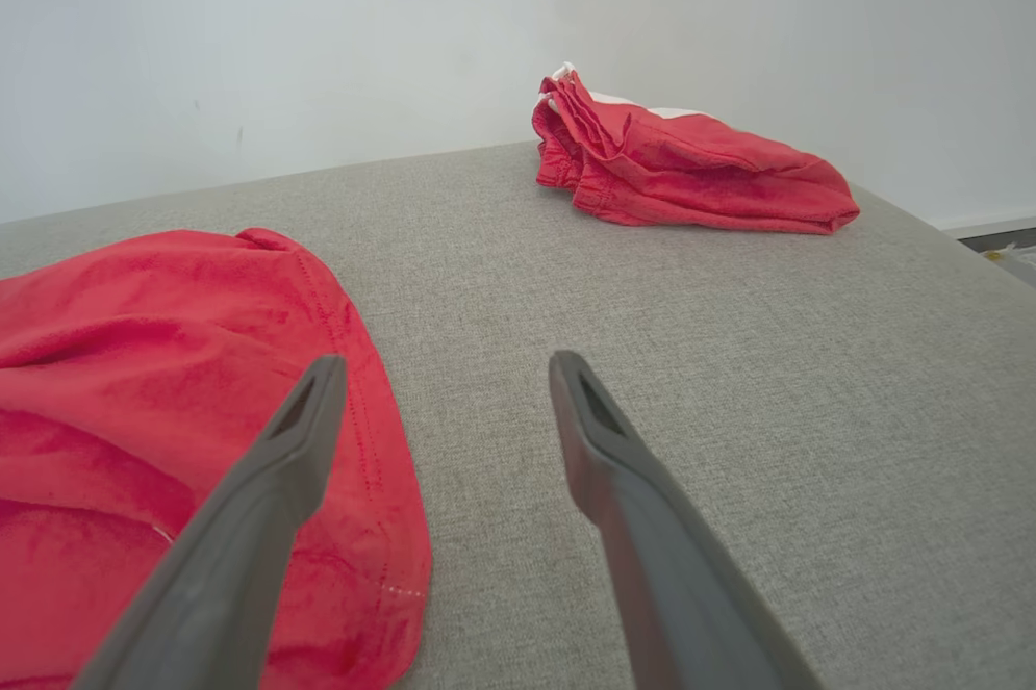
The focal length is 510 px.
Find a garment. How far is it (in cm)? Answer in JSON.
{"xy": [656, 165], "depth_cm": 27.9}
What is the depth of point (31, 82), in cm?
49.7
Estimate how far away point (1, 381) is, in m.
0.176
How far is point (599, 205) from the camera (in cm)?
29.4
